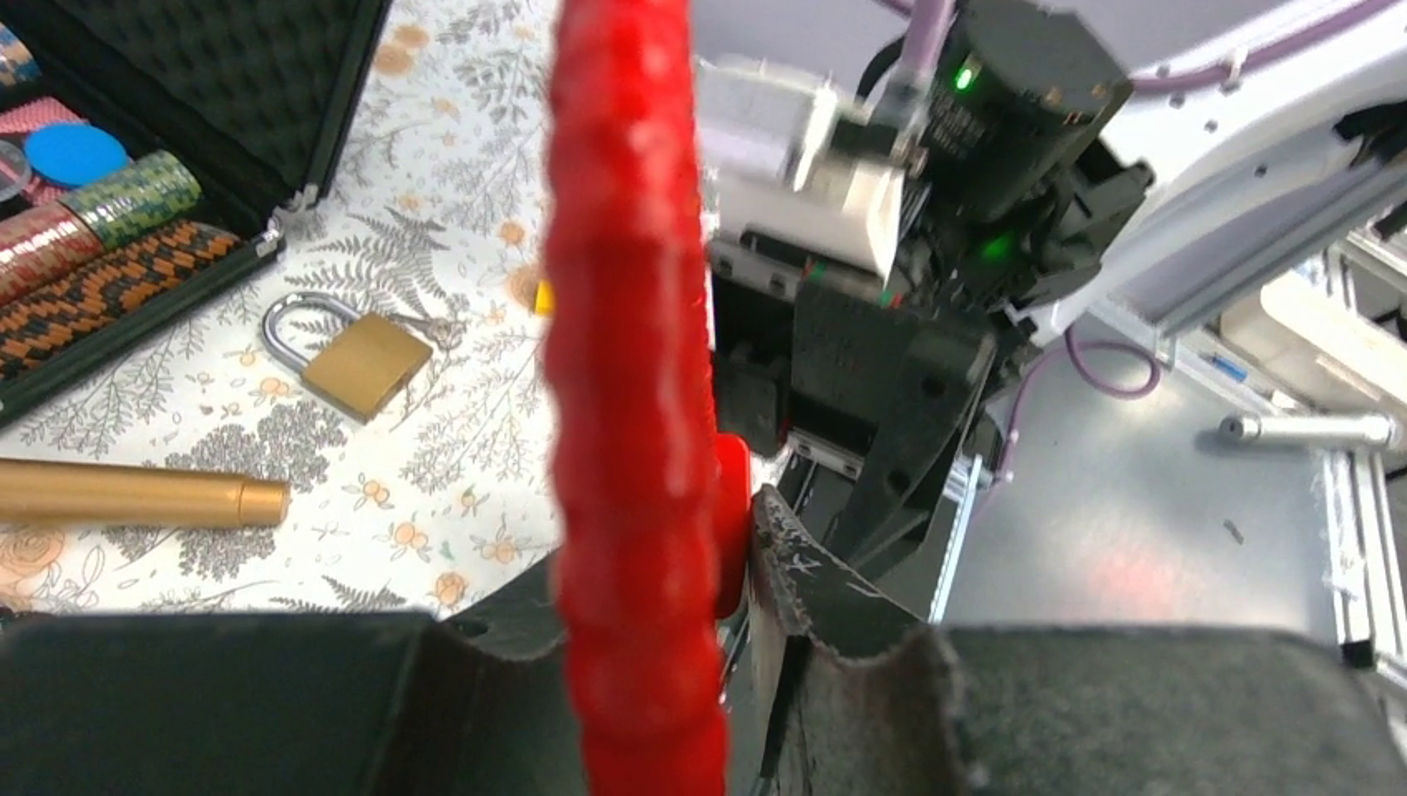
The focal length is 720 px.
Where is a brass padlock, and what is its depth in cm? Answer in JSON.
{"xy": [374, 357], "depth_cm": 46.9}
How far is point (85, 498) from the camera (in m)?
0.367
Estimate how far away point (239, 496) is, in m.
0.393
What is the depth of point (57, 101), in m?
0.482
